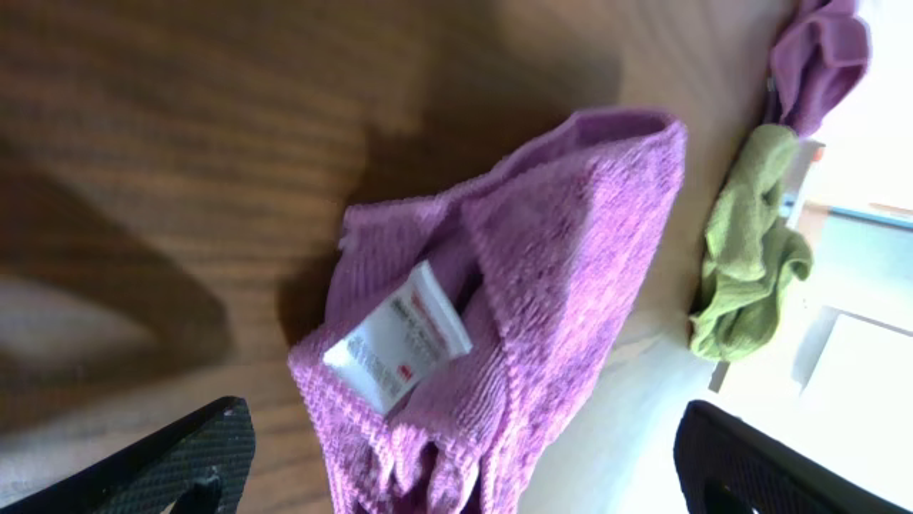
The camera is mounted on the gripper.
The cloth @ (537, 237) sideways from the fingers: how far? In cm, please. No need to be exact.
right by 2
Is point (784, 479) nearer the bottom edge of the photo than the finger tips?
yes
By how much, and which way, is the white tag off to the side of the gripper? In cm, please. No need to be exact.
left by 1
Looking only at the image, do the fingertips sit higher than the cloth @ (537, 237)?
no
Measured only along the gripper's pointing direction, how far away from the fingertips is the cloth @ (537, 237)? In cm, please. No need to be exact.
3
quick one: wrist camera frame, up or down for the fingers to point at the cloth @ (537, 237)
up
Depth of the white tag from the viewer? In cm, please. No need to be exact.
11
